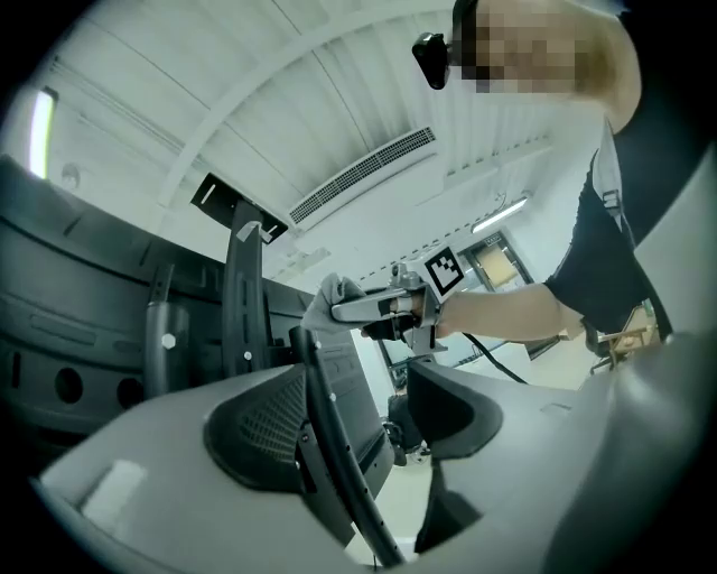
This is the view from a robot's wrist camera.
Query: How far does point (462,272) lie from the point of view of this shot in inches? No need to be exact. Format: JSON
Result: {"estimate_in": 9}
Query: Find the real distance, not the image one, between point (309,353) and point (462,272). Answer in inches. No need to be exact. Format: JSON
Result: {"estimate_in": 11}
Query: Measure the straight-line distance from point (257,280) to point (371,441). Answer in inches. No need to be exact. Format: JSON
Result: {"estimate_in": 24}
